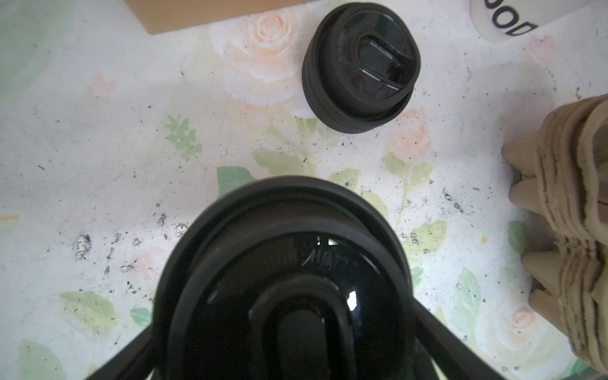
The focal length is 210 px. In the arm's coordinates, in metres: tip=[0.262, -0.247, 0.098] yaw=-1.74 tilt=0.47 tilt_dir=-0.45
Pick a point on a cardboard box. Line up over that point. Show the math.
Cardboard box: at (161, 15)
Spot straight below the gripper: (297, 304)
Gap right in the picture ≈ -0.085 m
Gap up in the picture ≈ 0.161 m
Picture right, in the arm's axes = (cos(yaw), sin(yaw)) = (cos(-1.74), sin(-1.74)) = (-0.168, -0.986)
Picture up, in the arm's axes = (-sin(yaw), cos(yaw)) = (0.986, -0.168)
Move = gap right × picture right + gap up × picture up = -0.085 × (-0.168, -0.986) + 0.161 × (0.986, -0.168) = (0.173, 0.057) m
Goal = tip + move = (0.262, -0.247) + (0.173, 0.057) = (0.435, -0.190) m
Length of the move = √(0.173² + 0.057²) = 0.182 m
Lined up before the move (within 0.02 m)? 0.182 ≥ 0.02, so no
